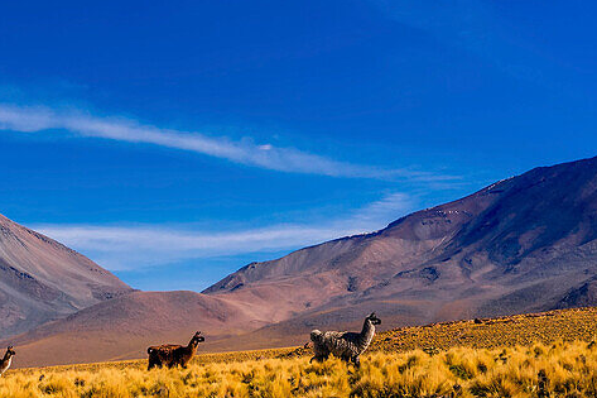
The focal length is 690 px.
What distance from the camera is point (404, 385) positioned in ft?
48.8

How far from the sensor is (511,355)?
20048 millimetres

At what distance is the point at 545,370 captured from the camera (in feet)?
50.9

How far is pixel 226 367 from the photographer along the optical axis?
23159mm

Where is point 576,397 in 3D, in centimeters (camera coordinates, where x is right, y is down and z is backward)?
(508, 368, -1279)

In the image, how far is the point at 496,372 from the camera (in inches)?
617

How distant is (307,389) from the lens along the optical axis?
16.2 metres

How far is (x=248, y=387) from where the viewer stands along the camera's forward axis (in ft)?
54.8

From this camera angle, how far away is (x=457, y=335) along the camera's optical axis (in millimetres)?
41459

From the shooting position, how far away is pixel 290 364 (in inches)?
891

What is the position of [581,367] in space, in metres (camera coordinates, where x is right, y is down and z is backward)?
(6.42, 3.88, -15.91)
